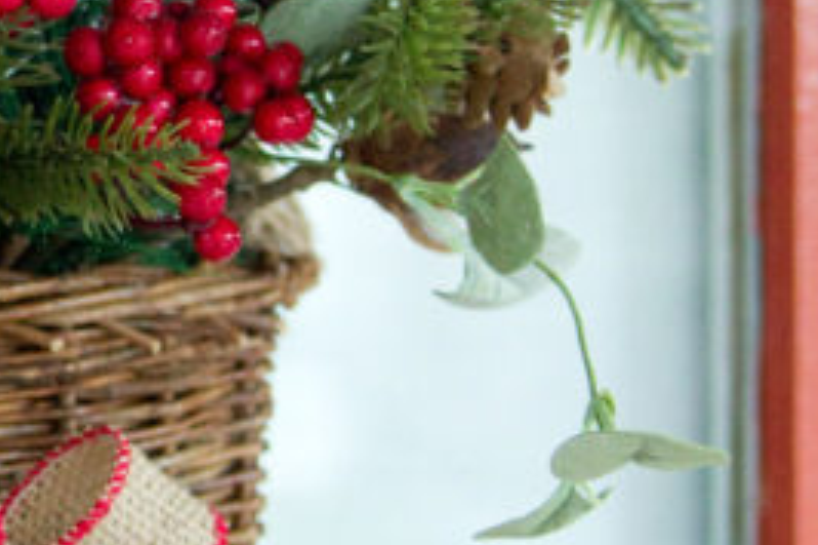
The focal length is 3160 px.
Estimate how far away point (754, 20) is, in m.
1.102
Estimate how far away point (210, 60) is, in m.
0.765
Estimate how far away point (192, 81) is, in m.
0.756
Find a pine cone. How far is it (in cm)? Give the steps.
Pixel: (475, 112)
Endpoints: (382, 173), (567, 44)
Apparent span = sqrt((567 - 382)**2 + (173 - 44)**2) = 226 px
True span ~ 5.7 cm
Depth = focal length * true span / apparent span = 3160 * 5.7 / 226 = 79.7 cm
